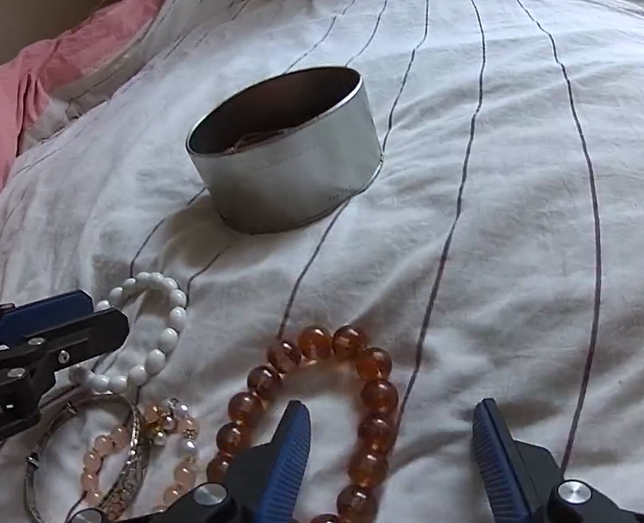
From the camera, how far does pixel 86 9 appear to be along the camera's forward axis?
0.76 metres

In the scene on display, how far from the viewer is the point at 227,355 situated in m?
0.15

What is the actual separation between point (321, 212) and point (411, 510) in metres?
0.14

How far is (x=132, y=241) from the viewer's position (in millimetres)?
216

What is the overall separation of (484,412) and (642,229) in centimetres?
9.2

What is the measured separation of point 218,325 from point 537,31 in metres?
0.34

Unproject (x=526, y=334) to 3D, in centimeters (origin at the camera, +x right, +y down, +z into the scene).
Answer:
(6.2, 2.2, 12.0)

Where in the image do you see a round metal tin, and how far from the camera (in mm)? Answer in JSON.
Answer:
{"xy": [292, 167], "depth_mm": 190}

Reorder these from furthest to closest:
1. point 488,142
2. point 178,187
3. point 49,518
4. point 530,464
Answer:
point 178,187, point 488,142, point 49,518, point 530,464

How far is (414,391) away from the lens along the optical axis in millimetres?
123

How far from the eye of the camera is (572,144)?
0.552ft

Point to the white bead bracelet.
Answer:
(173, 318)

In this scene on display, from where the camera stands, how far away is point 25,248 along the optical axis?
27.2cm

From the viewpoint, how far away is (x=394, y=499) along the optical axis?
103 mm

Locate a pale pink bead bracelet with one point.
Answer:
(100,454)

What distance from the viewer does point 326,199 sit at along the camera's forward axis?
0.20 m

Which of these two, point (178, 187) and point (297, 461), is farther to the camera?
point (178, 187)

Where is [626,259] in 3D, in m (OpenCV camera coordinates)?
(0.100, -0.003, 0.118)

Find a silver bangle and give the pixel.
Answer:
[40, 503]

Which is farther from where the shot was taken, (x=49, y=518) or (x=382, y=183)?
(x=382, y=183)

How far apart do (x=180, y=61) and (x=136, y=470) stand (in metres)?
0.56

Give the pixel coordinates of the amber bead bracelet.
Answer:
(376, 398)
